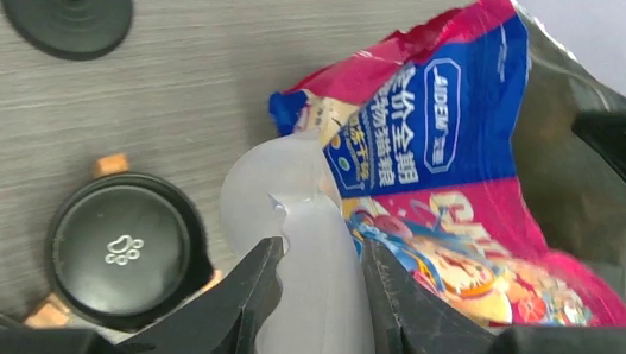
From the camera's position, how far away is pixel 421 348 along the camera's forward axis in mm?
67

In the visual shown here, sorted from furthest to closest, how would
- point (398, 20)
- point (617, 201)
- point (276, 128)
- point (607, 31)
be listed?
point (607, 31) → point (398, 20) → point (276, 128) → point (617, 201)

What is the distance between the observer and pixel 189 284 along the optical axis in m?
0.453

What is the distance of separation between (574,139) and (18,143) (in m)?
0.443

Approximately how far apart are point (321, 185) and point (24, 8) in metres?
0.389

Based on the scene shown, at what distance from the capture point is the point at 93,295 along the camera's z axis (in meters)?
0.429

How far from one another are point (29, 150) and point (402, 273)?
42.7 cm

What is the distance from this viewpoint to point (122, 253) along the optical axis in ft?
1.464

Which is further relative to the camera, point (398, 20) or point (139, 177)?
point (398, 20)

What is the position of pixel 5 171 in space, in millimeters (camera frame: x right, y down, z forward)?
(-256, -4, 433)

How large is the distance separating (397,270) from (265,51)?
499mm

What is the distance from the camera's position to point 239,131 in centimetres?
54.8

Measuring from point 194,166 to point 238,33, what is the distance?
0.159 metres

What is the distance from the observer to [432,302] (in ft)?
0.305

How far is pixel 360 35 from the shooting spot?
654mm

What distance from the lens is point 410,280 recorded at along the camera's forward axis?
0.105 m

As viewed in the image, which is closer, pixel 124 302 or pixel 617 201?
pixel 617 201

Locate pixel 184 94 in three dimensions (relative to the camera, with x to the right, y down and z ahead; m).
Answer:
(-0.129, -0.083, 0.523)

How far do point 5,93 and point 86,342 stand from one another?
0.481 metres

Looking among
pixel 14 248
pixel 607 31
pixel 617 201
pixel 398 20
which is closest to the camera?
pixel 617 201

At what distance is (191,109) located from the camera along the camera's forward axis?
0.524 m

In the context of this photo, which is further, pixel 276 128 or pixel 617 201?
pixel 276 128

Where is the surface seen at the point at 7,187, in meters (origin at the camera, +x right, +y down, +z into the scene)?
(-0.254, 0.009, 0.432)
